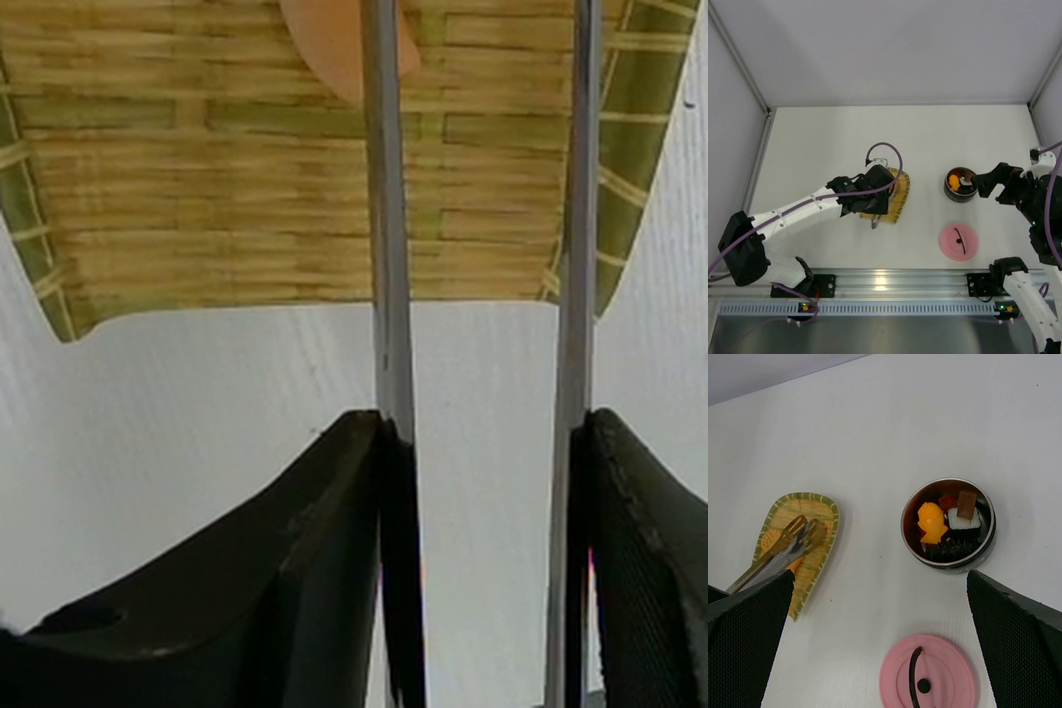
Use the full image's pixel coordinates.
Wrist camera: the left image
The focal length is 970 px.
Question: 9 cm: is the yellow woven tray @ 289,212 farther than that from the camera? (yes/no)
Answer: Yes.

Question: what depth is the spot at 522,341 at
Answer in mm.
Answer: 260 mm.

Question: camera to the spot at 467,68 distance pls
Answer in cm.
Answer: 21.4 cm.

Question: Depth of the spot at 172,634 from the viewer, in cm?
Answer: 7.2 cm.

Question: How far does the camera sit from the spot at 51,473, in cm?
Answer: 26.7 cm.

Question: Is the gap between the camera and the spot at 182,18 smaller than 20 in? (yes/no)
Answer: Yes.

